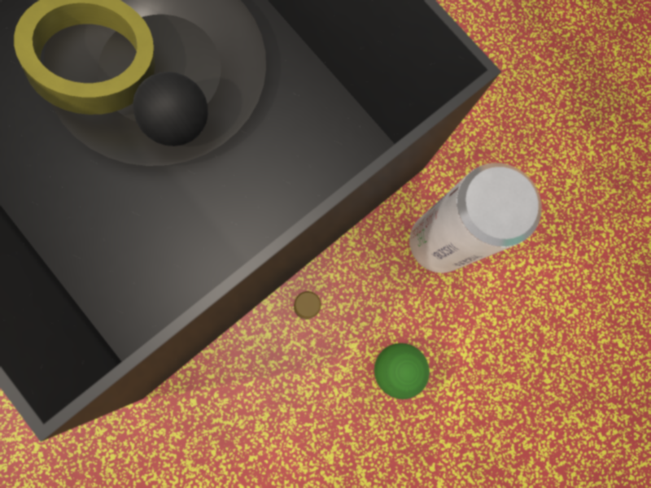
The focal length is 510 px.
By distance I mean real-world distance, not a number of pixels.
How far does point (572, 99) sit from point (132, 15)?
0.395 meters

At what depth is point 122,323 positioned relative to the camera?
0.409 meters

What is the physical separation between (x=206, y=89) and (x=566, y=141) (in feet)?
1.070

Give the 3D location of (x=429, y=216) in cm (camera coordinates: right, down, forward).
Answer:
(7.6, -2.0, 37.9)

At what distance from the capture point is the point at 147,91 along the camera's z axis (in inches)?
14.98

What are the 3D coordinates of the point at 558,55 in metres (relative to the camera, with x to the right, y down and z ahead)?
(0.219, -0.177, 0.484)

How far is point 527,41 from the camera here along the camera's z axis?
19.07 inches

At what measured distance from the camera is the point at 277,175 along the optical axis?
44.0cm

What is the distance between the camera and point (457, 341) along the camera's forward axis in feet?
1.406

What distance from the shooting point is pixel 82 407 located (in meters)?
0.240

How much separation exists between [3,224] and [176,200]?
128 millimetres

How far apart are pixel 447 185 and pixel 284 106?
0.525 feet

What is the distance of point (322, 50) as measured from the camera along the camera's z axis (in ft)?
1.462

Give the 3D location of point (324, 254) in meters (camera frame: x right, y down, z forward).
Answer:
(-0.001, 0.009, 0.434)

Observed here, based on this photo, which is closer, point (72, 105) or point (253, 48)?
point (72, 105)

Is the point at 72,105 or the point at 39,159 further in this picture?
the point at 39,159

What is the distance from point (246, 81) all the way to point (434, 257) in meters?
0.217

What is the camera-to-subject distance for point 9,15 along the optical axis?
0.449 meters

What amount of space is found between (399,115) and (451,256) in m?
0.123

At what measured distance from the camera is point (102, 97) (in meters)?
0.396

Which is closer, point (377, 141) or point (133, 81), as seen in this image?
point (133, 81)
